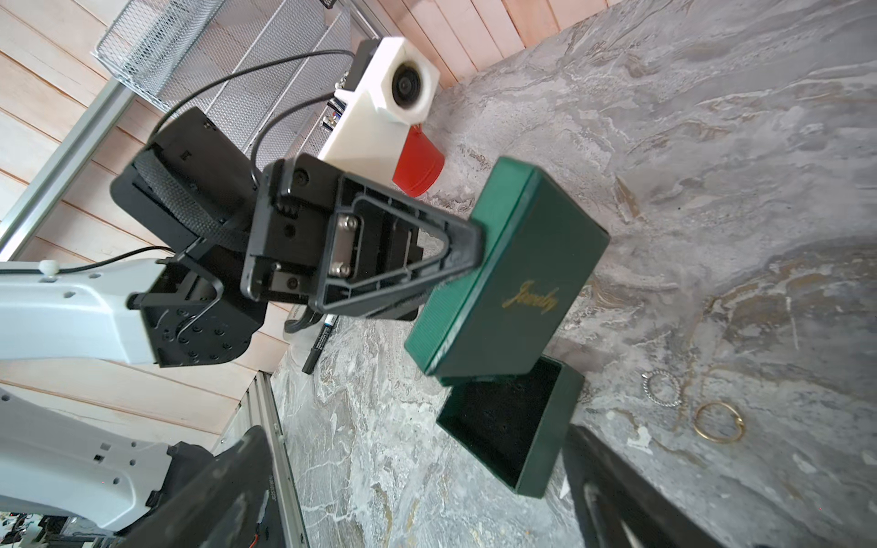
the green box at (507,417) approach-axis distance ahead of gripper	4 in
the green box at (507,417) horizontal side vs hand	Right
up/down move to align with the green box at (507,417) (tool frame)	4 in down
